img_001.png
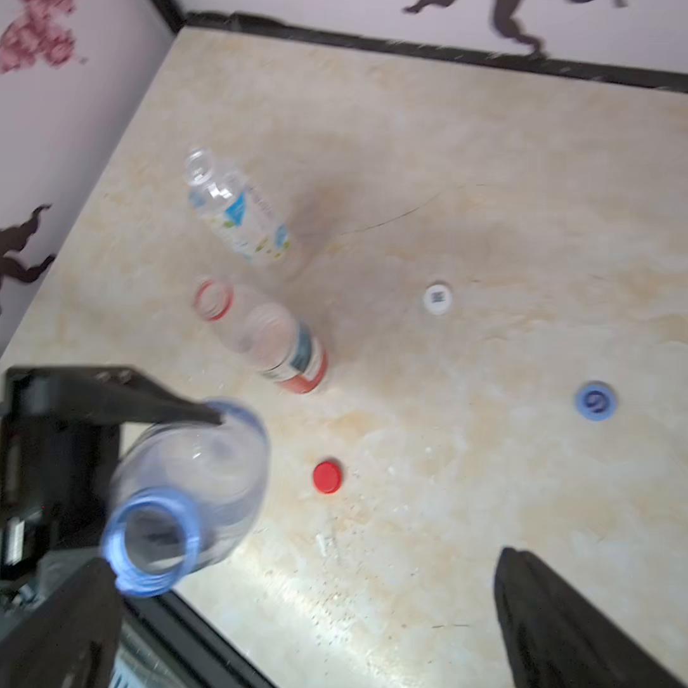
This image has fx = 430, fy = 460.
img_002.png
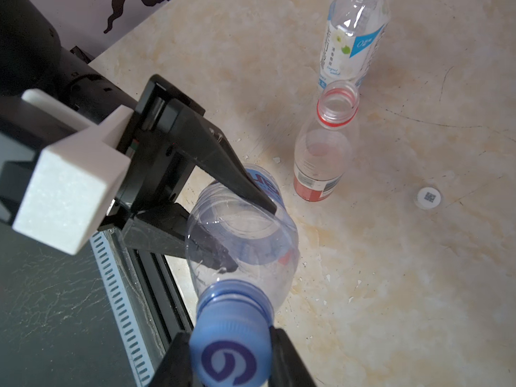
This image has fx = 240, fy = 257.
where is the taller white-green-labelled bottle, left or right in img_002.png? Right.
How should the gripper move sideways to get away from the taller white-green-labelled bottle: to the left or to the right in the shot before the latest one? Right.
